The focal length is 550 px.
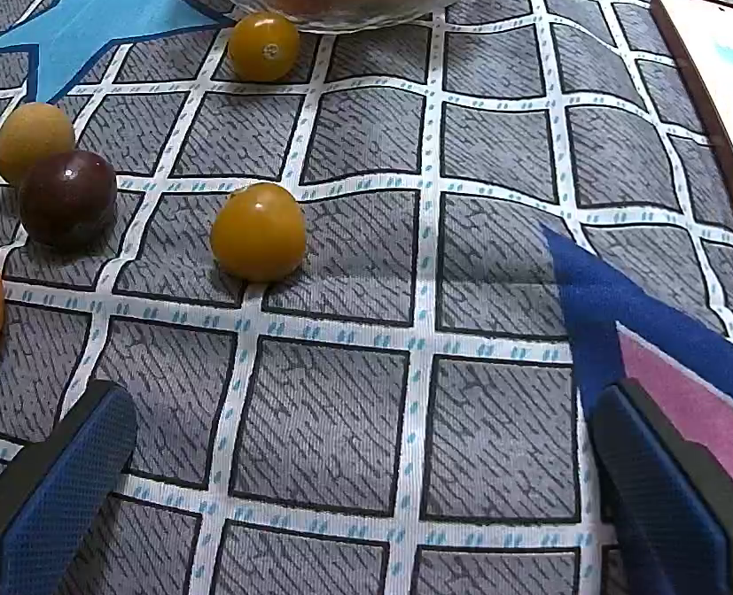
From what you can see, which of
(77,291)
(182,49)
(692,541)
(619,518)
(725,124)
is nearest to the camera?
(692,541)

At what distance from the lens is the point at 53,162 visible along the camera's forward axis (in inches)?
4.88

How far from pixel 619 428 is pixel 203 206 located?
11.4 centimetres

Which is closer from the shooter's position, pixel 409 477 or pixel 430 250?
pixel 409 477

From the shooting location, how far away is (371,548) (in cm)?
10.2

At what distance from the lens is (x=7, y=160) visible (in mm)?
131

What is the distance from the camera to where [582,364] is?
11.9cm

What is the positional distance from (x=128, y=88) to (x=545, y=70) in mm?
144

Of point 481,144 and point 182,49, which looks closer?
point 481,144

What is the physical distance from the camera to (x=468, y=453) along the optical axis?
11.1cm

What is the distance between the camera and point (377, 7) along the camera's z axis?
0.515 ft

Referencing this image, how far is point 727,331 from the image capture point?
0.379ft

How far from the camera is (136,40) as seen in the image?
18.0 centimetres

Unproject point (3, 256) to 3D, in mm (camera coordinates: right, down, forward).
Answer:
(-105, -9, 132)

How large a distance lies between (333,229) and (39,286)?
0.082 meters

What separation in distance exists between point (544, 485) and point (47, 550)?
95 millimetres

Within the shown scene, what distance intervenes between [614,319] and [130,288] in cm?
11.9

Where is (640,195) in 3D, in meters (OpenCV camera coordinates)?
(0.079, -0.027, 0.140)

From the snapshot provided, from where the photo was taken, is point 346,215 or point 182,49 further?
point 182,49

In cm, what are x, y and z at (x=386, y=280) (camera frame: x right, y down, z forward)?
(0.5, -0.4, 12.8)

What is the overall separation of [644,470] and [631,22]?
0.620ft

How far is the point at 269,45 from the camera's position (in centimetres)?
15.3

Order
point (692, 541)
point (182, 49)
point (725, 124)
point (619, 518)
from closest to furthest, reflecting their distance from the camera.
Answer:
1. point (692, 541)
2. point (619, 518)
3. point (725, 124)
4. point (182, 49)
